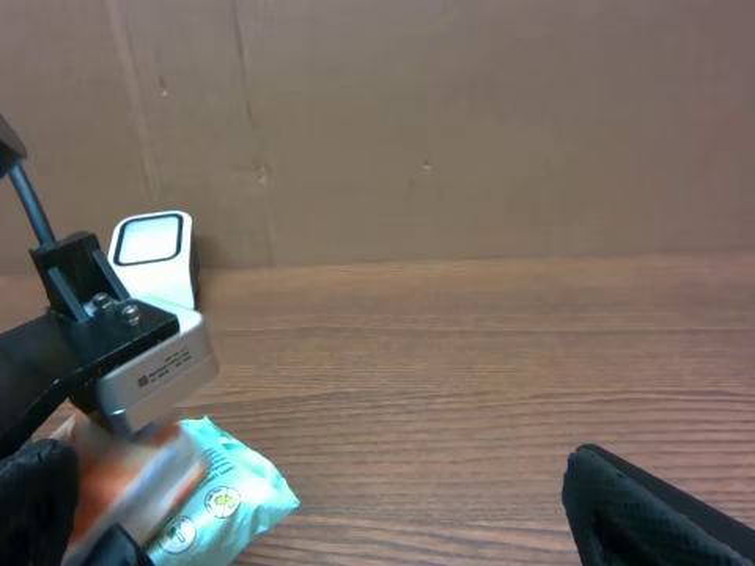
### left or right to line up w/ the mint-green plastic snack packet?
left

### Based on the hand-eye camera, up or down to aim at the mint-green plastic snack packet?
down

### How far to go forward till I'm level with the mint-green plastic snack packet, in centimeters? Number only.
6.5

